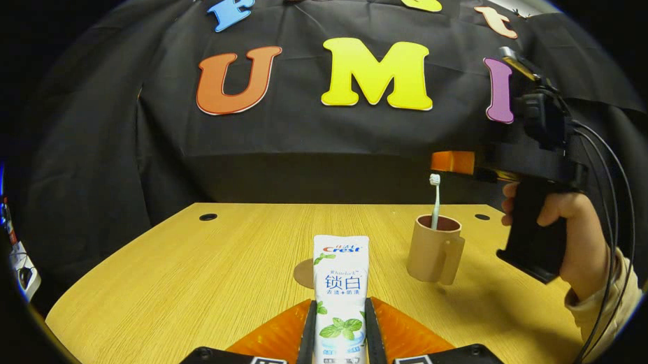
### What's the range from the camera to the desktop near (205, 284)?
10.2 in

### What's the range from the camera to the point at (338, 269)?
5.1 in

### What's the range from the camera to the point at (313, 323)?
4.0 in

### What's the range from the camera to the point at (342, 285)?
4.8 in

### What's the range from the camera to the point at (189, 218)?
20.8 in

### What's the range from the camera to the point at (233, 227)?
18.8 in

